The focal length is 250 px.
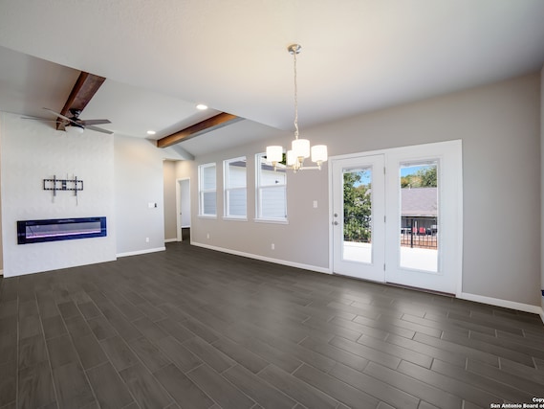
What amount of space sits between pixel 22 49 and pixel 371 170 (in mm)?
4260

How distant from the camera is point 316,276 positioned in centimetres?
432

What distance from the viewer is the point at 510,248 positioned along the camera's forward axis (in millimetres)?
2934

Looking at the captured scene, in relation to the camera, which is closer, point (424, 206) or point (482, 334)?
point (482, 334)

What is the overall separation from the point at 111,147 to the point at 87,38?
416 centimetres

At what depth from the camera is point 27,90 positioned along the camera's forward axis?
3.43 metres

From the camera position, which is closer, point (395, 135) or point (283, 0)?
point (283, 0)

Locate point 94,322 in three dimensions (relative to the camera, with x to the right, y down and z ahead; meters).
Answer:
(-1.97, 1.30, 2.68)

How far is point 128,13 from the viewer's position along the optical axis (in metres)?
1.74

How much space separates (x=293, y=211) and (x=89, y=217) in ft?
14.6

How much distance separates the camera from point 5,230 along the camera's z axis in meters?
4.36

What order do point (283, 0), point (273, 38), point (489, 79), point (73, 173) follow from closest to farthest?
point (283, 0)
point (273, 38)
point (489, 79)
point (73, 173)

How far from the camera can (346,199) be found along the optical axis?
13.9ft

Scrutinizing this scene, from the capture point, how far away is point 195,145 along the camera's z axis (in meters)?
6.60

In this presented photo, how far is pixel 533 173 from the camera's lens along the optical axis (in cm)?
278

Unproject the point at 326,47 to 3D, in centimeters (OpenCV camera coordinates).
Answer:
(48, -139, 220)

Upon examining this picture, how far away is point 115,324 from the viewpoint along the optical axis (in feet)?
8.65

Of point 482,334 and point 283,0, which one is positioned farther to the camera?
point 482,334

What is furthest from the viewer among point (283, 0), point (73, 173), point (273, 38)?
point (73, 173)

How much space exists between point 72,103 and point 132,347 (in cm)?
352

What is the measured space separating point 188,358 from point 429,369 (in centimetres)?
192

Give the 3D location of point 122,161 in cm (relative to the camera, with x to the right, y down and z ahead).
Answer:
(-372, -107, 604)

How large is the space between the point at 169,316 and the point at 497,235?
4002 mm
